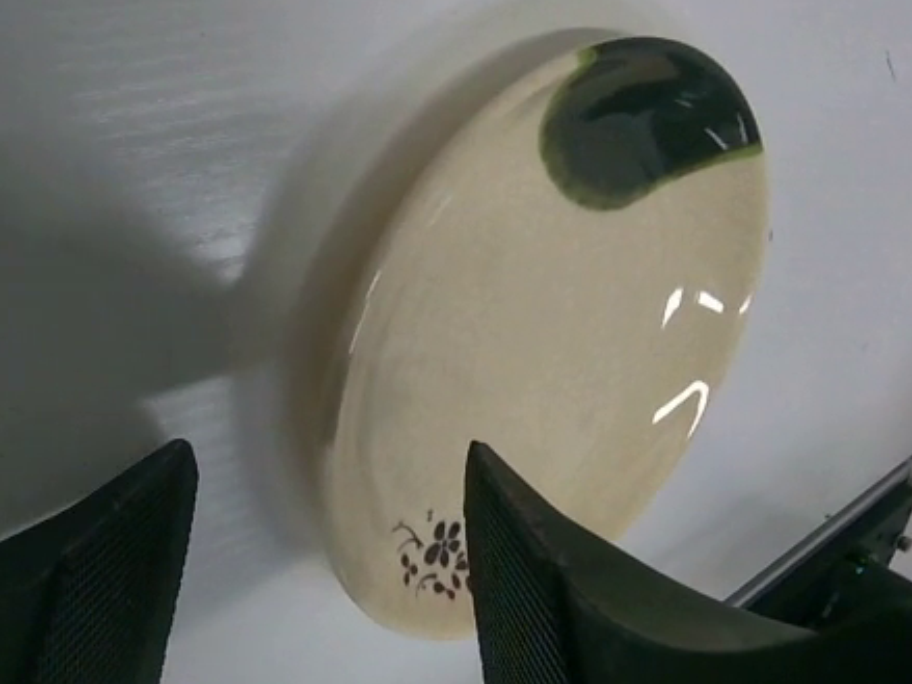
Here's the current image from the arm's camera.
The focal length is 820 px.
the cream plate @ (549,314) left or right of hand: Right
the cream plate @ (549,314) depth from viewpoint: 20 cm
